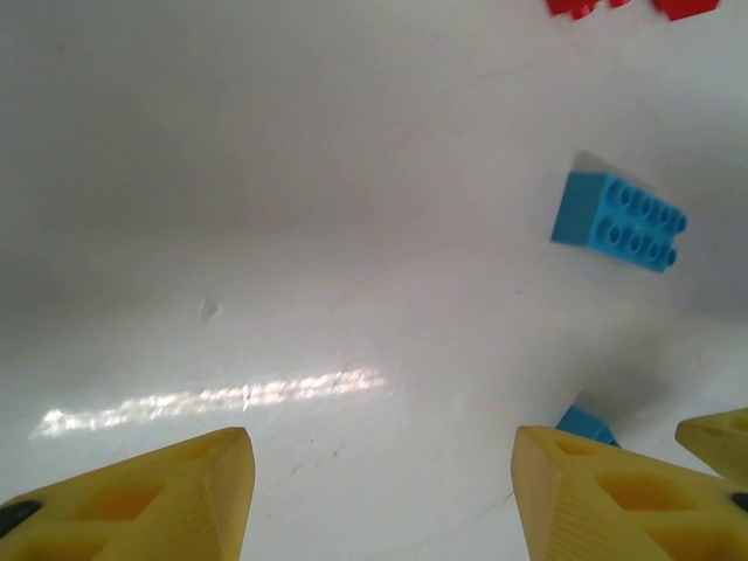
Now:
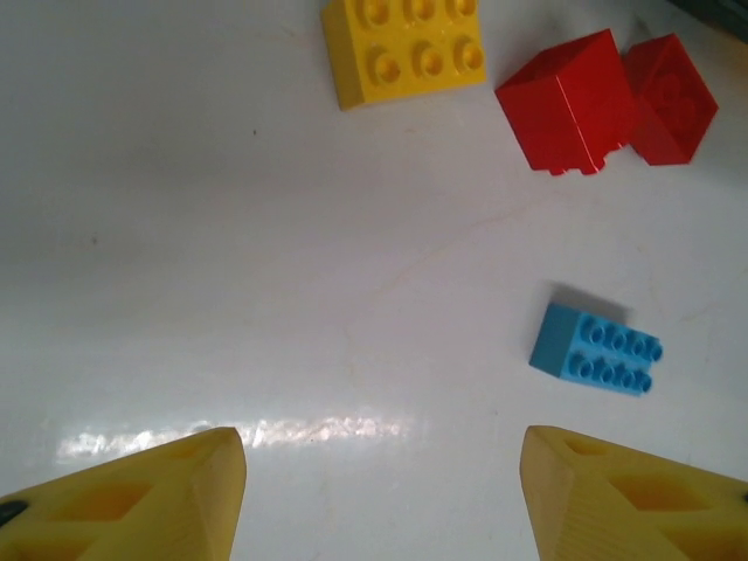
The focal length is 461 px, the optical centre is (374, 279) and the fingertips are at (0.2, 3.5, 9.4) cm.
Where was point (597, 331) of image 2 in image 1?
[626, 192]
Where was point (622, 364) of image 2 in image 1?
[649, 233]
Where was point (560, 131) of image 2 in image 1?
out of view
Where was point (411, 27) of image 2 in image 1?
out of view
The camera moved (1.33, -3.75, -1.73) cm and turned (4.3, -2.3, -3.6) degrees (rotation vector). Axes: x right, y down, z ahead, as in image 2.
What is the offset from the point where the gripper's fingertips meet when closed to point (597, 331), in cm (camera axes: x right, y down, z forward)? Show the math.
Match in image 1: (626, 192)
Lens distortion: small
Corrected for the turn = (626, 192) rotated by (-4.3, 2.3, 3.6) degrees = (652, 242)
Shift in y = 242 - 331 = -89 px
Pixels from centre = 242 - 279 = -37 px
Depth = (focal length * move down - pixels from centre * move ahead) / shift = (461 * (-3.75) - (-37) * (-1.73)) / (-89) = (-1728.75 - 64.01) / (-89) = -1792.76 / (-89) = 20.1 cm
Right of the camera = (x - centre x) * depth / focal length = (597 - 374) * 20.1 / 461 = 9.7 cm
Down from the camera = (y - centre y) * depth / focal length = (331 - 279) * 20.1 / 461 = 2.3 cm
Offset = (right, down, depth) - fingertips = (9.7, 2.3, 20.1) - (0.2, 3.5, 9.4) = (9.5, -1.2, 10.7) cm
Between the fingers? no
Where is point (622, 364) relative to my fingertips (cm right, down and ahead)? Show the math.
Match in image 1: (649, 233)
Lens distortion: small
Corrected for the turn = (649, 233) rotated by (-4.3, 2.3, 3.6) degrees = (675, 285)
Shift in y = 285 - 364 = -79 px
Pixels from centre = 285 - 279 = 6 px
Depth = (focal length * move down - pixels from centre * move ahead) / shift = (461 * (-3.75) - 6 * (-1.73)) / (-79) = (-1728.75 - (-10.38)) / (-79) = -1718.37 / (-79) = 21.8 cm
Right of the camera = (x - centre x) * depth / focal length = (622 - 374) * 21.8 / 461 = 11.7 cm
Down from the camera = (y - centre y) * depth / focal length = (364 - 279) * 21.8 / 461 = 4.0 cm
Offset = (right, down, depth) - fingertips = (11.7, 4.0, 21.8) - (0.2, 3.5, 9.4) = (11.5, 0.5, 12.4) cm
Between the fingers? no
